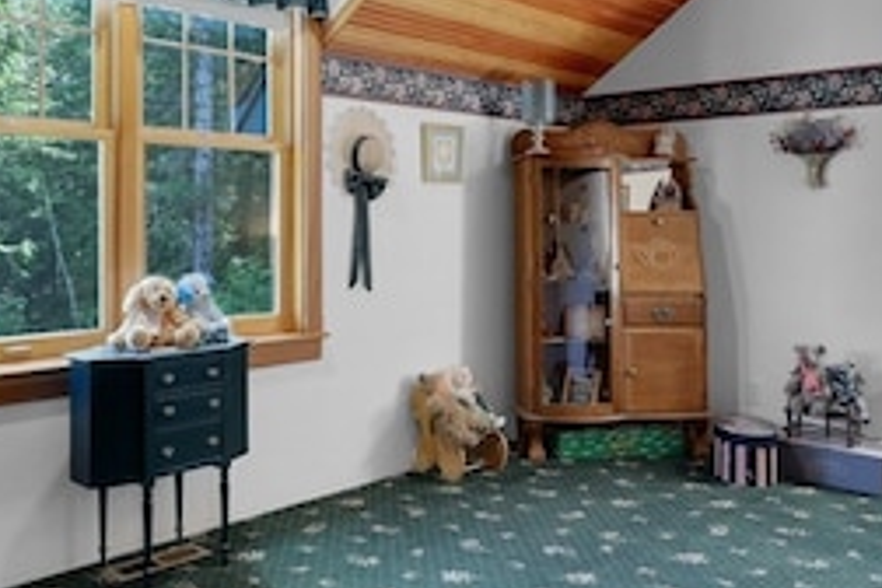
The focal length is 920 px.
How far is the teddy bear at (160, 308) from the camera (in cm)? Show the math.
Opposite edges: (108, 339), (201, 339)
Actual size ≈ 32.8 cm
Apparent size = 201 - 108 = 93 px
Distance from the camera = focal length × actual size / apparent size = 920 × 32.8 / 93 = 324.5 cm
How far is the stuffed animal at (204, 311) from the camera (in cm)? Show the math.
Opposite edges: (185, 273), (218, 343)
Actual size ≈ 28.7 cm
Apparent size = √((218 - 185)² + (343 - 273)²) = 77 px
Distance from the camera = focal length × actual size / apparent size = 920 × 28.7 / 77 = 342.9 cm
